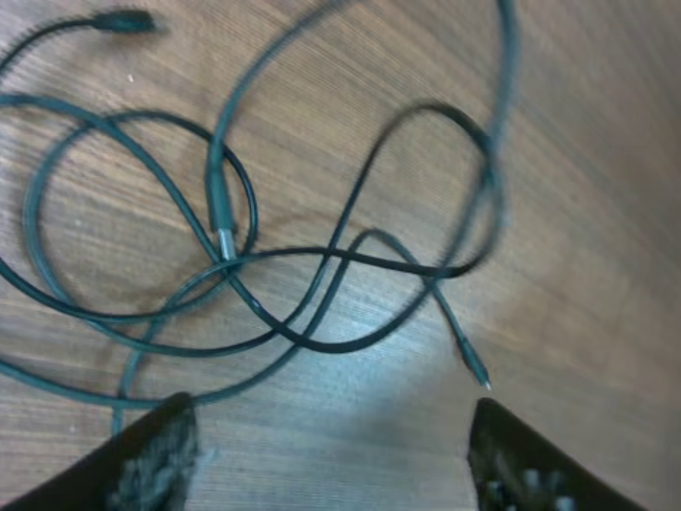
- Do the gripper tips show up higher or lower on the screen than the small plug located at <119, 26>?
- Lower.
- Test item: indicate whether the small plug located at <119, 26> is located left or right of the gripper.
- Left.
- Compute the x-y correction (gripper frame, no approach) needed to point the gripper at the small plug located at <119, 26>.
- 8.5 centimeters left, then 7.5 centimeters up.
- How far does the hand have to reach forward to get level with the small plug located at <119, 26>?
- Approximately 12.8 centimeters.
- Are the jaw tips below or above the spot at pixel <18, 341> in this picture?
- Below.
